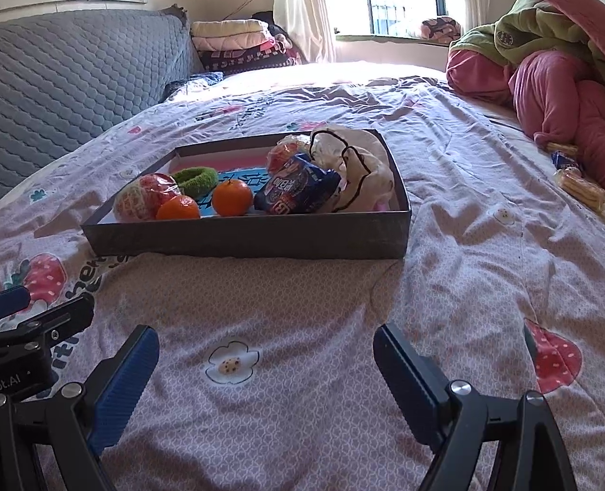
Of the pair point column 85, row 145 and point column 115, row 15, the one farther out is point column 115, row 15.
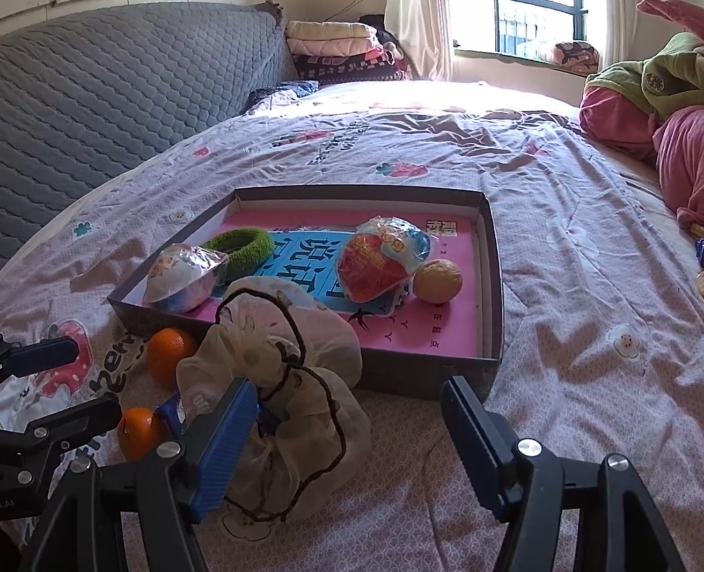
Of the pair point column 113, row 218 and point column 432, row 66, the one farther out is point column 432, row 66.
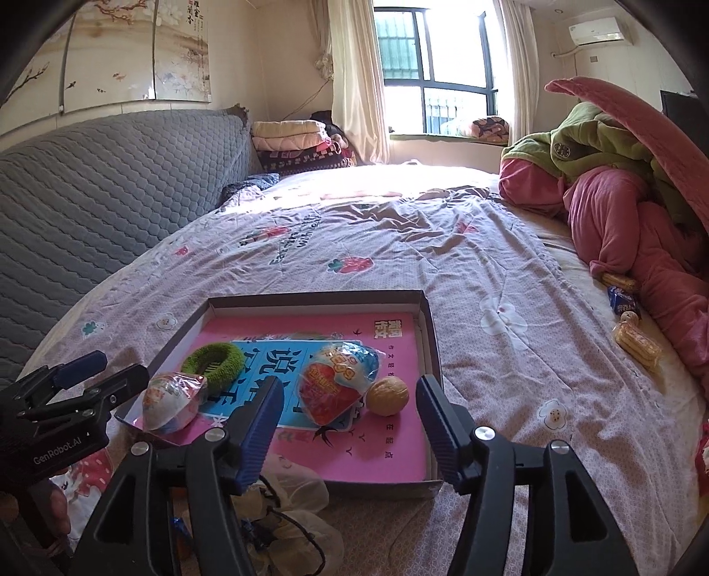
Of the pair point column 328, row 270 and point column 541, row 303, the one farther out is point column 328, row 270.
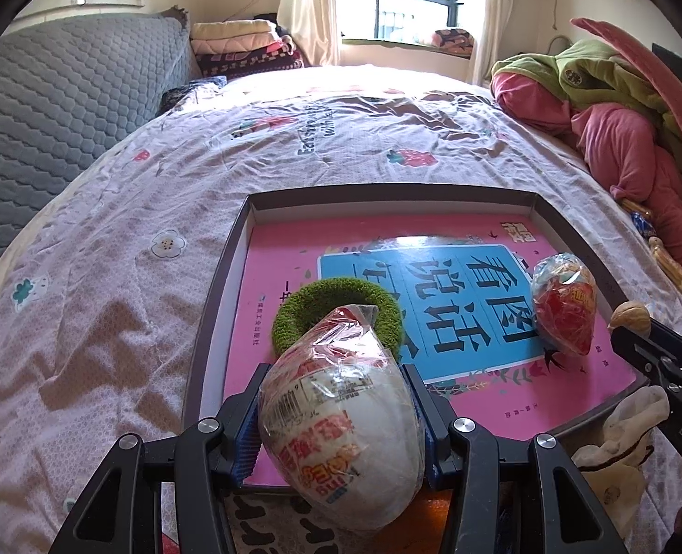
Of the pair point column 109, row 203 and point column 513, row 89, the one farther out is point column 513, row 89.
